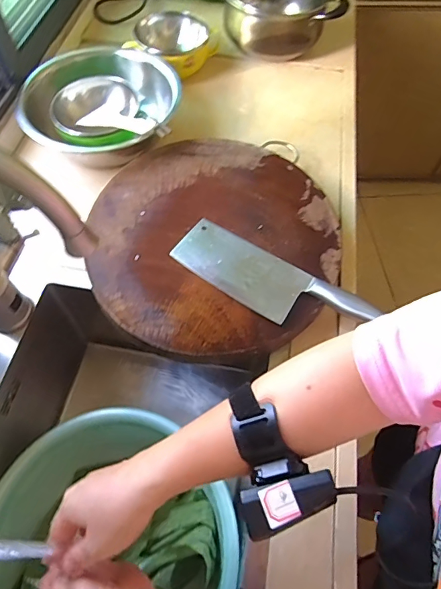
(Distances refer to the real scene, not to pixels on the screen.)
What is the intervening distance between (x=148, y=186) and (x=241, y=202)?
0.146 m

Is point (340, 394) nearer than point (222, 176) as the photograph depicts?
Yes

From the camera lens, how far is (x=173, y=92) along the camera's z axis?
69.0 centimetres

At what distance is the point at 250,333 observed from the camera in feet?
1.763

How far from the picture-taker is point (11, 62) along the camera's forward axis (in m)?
0.690

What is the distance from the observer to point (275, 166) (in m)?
0.663

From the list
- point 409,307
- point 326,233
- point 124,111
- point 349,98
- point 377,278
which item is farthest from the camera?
point 377,278

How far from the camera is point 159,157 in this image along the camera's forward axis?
0.670 metres

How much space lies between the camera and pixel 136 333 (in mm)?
535

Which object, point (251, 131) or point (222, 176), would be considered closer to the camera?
point (222, 176)

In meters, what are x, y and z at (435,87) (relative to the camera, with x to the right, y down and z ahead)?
(0.754, -0.723, 1.409)

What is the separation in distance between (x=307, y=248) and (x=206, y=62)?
1.604 feet

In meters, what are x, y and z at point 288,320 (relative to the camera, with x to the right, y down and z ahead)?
(0.087, 0.032, 0.545)

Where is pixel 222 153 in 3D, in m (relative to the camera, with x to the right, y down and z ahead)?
(0.003, -0.233, 0.678)

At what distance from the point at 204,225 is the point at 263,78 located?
413 millimetres

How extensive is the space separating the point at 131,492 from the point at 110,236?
1.195ft

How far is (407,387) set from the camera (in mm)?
294

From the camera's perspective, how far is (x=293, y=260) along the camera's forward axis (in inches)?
22.93

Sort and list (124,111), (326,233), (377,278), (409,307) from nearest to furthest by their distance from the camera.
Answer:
(409,307)
(326,233)
(124,111)
(377,278)

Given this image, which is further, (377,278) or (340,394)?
(377,278)

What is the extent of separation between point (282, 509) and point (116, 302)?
0.329m

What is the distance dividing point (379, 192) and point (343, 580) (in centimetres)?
149.1

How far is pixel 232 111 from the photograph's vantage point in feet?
2.681
